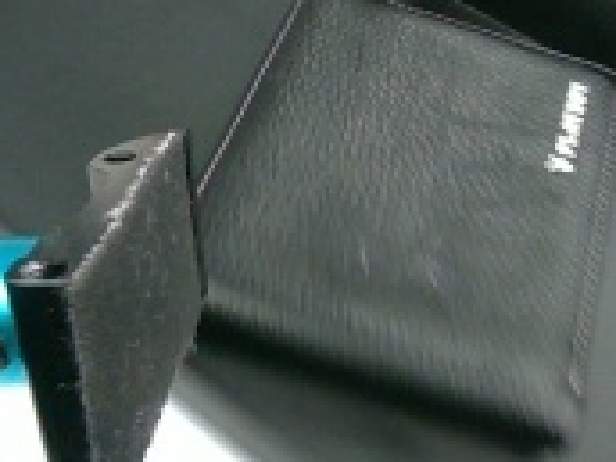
is the camera less than 40 centimetres away from point column 496, row 342
yes
If you measured straight from point column 12, row 16 to point column 37, row 180 with a ruler, what would you get?
6.3 centimetres
Distance of point column 288, row 8 from the lens?
24.1 centimetres
From where this photo was taken, how far away is point column 37, row 180?
20.4 centimetres
Could you estimate how far point column 342, row 270 is from the camera?
17.5 centimetres
If I drew a straight line from point column 496, row 342 to point column 16, row 170, how long would it be?
12.8 centimetres
Is point column 385, row 23 nearer than 10 centimetres to the camera or not?
no
